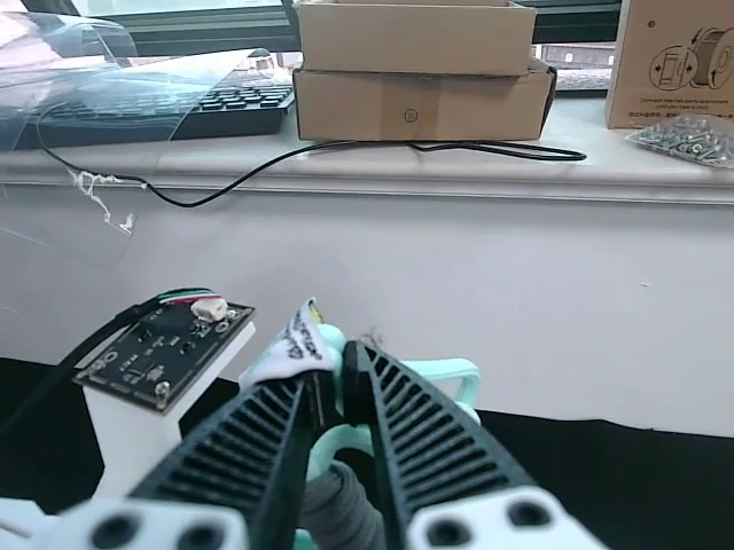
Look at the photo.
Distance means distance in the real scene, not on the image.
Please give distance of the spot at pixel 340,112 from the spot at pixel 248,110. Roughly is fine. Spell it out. Three inches.
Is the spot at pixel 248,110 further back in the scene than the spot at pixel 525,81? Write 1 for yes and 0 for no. 1
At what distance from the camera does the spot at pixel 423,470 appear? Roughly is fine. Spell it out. Three inches.
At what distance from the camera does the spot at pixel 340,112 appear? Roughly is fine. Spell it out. Thirteen inches.
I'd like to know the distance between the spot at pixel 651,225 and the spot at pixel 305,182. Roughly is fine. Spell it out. Nine inches.
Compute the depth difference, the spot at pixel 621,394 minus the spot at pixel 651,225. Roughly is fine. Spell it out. Four inches.
